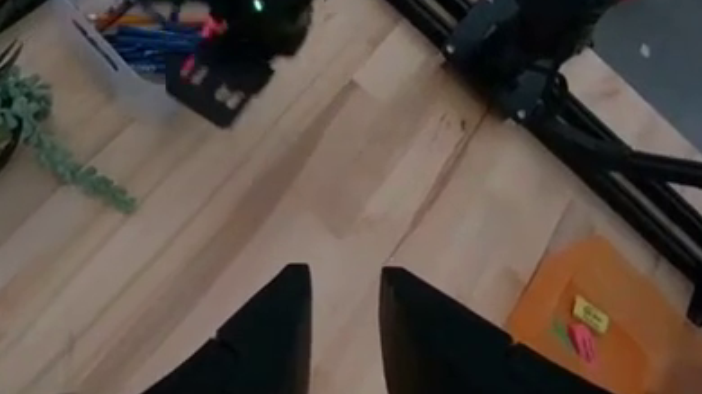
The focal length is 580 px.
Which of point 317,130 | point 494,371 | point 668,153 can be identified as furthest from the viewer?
point 668,153

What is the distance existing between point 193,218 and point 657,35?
2544mm

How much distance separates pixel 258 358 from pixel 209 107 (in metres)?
0.344

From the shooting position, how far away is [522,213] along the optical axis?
659 millimetres

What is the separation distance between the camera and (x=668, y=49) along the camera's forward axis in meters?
2.504

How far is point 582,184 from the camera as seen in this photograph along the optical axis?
0.713 metres

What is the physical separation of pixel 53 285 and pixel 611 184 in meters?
0.612

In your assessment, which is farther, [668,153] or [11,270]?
[668,153]

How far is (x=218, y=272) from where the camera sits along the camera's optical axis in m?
0.486

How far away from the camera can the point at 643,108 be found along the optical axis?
2.637 feet

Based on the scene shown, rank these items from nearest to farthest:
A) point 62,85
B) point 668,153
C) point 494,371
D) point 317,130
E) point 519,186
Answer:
point 494,371 < point 62,85 < point 317,130 < point 519,186 < point 668,153

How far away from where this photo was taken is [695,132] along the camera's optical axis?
2392mm

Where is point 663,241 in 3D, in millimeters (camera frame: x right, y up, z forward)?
(369, -54, 725)

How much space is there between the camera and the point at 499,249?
62.8 centimetres

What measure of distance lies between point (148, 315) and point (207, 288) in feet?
0.173

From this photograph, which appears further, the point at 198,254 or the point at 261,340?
the point at 198,254

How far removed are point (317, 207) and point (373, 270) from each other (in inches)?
3.12

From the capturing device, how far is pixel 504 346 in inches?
2.95

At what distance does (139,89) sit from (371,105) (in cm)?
23.6

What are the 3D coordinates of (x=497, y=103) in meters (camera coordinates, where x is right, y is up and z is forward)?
(0.165, 0.107, 0.684)

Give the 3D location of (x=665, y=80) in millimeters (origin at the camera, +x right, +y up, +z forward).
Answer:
(1239, 465, 2421)

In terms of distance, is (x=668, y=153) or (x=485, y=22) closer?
(x=485, y=22)

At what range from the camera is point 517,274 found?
2.061 ft
